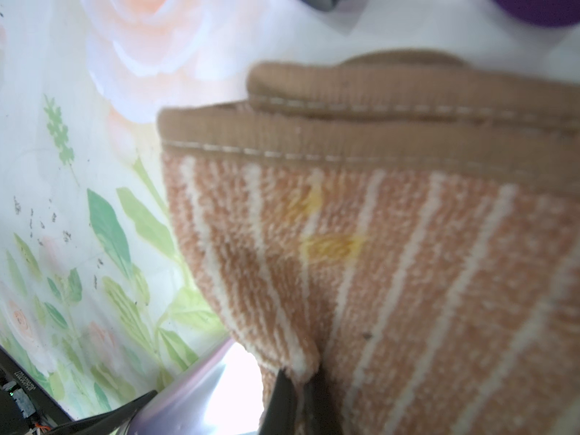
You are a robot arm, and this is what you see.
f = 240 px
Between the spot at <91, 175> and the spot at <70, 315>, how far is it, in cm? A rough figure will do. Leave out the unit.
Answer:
14
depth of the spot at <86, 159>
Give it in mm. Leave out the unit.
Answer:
144
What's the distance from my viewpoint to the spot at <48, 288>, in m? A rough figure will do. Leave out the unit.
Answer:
0.22
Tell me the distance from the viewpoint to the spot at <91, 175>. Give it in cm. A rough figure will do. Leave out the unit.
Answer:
15
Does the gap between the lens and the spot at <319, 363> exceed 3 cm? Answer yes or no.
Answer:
Yes
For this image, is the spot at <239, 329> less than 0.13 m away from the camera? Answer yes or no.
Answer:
Yes
